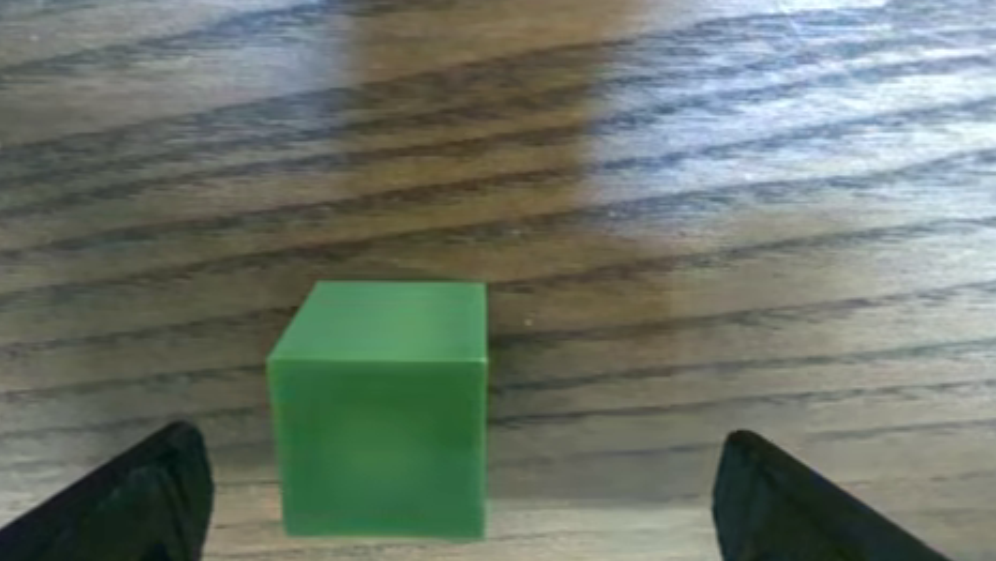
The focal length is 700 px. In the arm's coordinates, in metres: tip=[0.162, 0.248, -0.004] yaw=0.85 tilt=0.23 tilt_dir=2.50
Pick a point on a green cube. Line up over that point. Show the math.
Green cube: at (380, 407)
Where the gripper would land: (461, 466)
Error right in the picture ≈ -0.010 m
Error up in the picture ≈ 0.015 m
Picture right, in the arm's axes = (cos(yaw), sin(yaw)) = (cos(0.85), sin(0.85)) = (0.660, 0.751)
Picture up, in the arm's axes = (-sin(yaw), cos(yaw)) = (-0.751, 0.660)
Move = error right × picture right + error up × picture up = -0.010 × (0.660, 0.751) + 0.015 × (-0.751, 0.660) = (-0.018, 0.002) m
New position = tip + move = (0.162, 0.248) + (-0.018, 0.002) = (0.144, 0.250) m
Length of the move = √((-0.018)² + 0.002²) = 0.018 m
Lined up before moving (within 0.02 m)? 0.018 < 0.02, so yes
